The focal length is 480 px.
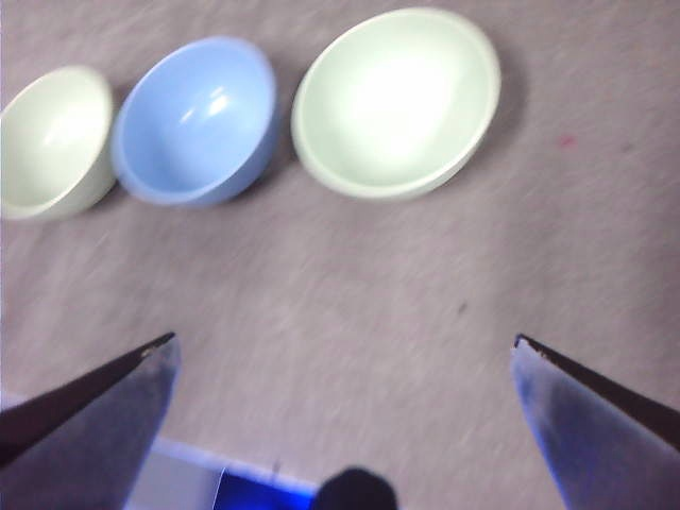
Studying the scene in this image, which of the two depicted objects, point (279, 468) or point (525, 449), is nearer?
point (525, 449)

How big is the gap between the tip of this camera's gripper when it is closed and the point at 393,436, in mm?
200

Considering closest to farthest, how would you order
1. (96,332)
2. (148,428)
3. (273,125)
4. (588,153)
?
(148,428), (588,153), (273,125), (96,332)

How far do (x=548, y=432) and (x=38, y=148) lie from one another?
0.506m

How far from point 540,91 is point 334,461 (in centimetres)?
29.5

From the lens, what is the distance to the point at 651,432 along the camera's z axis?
0.273ft

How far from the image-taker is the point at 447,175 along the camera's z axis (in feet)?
1.007

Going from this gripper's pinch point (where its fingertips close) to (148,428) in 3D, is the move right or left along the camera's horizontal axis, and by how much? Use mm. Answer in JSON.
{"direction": "left", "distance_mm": 45}

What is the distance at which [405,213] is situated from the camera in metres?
0.353

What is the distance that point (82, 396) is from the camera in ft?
0.303

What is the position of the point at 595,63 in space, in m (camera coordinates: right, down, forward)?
(0.175, -0.135, 0.340)

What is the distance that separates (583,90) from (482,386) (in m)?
0.216

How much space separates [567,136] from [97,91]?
39.6 cm

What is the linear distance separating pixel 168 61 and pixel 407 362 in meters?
0.310

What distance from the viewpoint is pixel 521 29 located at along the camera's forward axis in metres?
0.367

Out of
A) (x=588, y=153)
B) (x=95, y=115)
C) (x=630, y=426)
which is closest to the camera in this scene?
(x=630, y=426)

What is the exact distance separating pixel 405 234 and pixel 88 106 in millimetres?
328

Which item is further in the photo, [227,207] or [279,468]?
[227,207]

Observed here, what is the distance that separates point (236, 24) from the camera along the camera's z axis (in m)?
0.461

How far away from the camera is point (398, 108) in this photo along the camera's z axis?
37.9 cm

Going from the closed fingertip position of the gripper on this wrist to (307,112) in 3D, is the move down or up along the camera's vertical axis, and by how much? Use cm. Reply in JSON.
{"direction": "up", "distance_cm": 12.8}

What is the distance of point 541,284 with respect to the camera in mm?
309

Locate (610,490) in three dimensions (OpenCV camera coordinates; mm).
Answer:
(49, 45, 91)

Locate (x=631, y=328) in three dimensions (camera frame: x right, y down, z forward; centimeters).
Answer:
(16.8, 4.5, 28.7)

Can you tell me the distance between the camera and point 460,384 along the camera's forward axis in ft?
1.005

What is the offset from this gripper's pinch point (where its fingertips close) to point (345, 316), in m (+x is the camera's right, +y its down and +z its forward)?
(-0.002, 0.019, 0.209)

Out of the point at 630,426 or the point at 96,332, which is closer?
the point at 630,426
